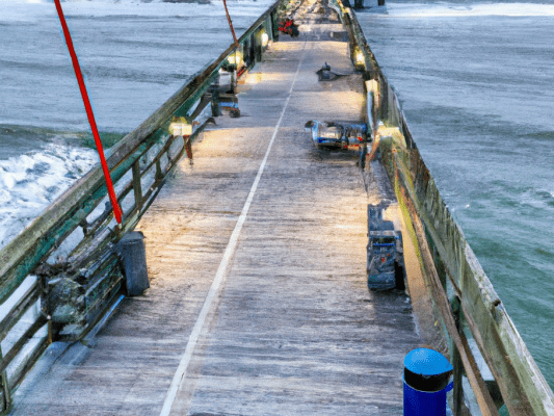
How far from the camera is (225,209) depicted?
46.8 ft

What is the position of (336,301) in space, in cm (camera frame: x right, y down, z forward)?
(99, 156, 996)

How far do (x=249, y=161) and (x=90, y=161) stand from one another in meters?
32.8

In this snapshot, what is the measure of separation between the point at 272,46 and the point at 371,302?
3995 centimetres

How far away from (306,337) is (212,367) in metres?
1.53

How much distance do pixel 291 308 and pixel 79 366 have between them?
338 cm

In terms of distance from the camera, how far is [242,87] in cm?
3069

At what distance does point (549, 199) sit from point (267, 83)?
16.8 meters

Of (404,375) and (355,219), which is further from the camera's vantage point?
(355,219)

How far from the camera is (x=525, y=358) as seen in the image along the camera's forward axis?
499 cm

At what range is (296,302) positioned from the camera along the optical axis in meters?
9.95

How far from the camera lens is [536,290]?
22.8 meters

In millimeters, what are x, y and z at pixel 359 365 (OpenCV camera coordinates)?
(1127, 2162, 8169)

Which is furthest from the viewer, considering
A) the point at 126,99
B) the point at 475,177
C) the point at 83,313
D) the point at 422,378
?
the point at 126,99

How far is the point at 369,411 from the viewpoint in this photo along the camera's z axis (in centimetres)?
723

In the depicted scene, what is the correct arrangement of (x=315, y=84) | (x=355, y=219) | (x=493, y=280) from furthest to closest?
(x=315, y=84)
(x=493, y=280)
(x=355, y=219)

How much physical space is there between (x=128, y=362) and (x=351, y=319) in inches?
135

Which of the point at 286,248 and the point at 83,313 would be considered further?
the point at 286,248

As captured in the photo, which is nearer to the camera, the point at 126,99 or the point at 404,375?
the point at 404,375

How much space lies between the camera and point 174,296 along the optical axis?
33.1 feet

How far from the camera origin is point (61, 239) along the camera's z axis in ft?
29.9

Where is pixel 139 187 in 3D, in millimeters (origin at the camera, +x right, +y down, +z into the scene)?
(-3175, -469, 13782)

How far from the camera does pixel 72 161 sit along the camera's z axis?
46.9 meters
